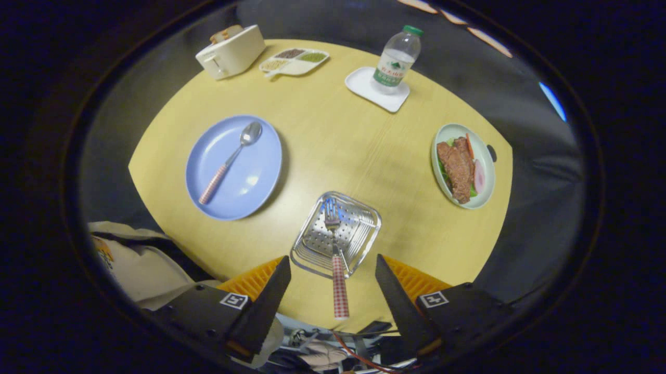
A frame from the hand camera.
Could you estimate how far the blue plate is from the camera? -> Around 27.2 cm.
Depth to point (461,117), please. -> Around 30.9 cm.
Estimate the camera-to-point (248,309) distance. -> Around 6.0 cm.
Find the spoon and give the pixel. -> (229,161)
